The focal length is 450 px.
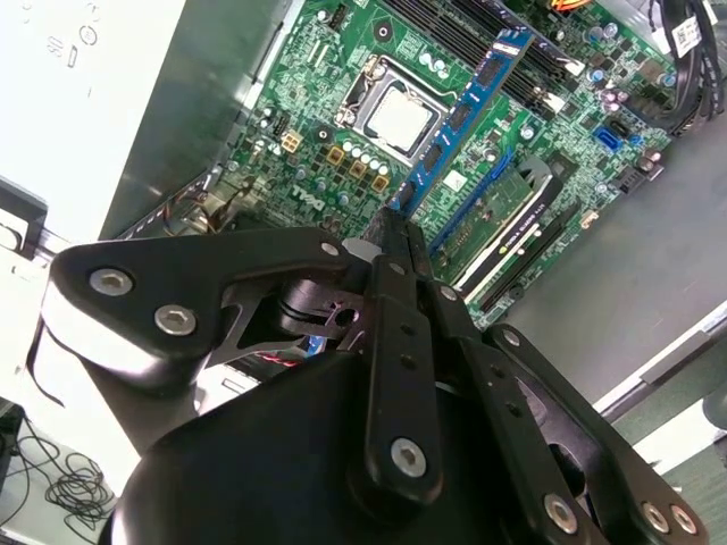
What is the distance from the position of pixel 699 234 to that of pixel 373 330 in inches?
9.19

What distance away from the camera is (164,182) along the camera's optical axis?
0.247 metres

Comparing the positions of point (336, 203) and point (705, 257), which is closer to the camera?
point (705, 257)

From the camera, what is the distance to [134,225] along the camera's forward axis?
0.772 ft

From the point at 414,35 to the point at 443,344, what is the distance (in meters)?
0.234

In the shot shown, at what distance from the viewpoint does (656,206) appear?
0.903 ft

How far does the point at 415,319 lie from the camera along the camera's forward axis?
9.8cm

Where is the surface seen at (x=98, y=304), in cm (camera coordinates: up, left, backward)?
(-0.5, 4.1, -6.9)

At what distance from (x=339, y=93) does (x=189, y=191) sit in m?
0.117

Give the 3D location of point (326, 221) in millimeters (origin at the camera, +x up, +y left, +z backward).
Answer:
(36, 27, -338)

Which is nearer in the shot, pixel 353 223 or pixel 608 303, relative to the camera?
pixel 608 303

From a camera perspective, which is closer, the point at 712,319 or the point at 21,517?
the point at 712,319

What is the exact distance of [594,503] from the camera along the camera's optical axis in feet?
0.290

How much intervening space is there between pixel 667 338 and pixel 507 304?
0.163m

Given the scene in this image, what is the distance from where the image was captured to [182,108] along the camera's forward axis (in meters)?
0.207

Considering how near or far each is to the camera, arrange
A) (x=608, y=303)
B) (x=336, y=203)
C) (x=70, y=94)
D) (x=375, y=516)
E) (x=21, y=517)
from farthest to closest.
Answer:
(x=21, y=517) > (x=336, y=203) > (x=608, y=303) > (x=70, y=94) > (x=375, y=516)

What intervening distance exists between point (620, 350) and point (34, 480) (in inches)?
84.30

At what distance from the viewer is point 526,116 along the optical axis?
291 mm

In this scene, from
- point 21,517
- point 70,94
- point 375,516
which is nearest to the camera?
point 375,516

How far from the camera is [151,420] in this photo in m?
0.071

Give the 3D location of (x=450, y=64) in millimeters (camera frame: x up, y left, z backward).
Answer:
(129, -55, -281)

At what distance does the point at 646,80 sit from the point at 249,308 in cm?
29.3

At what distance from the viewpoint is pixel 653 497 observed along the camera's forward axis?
0.273 feet
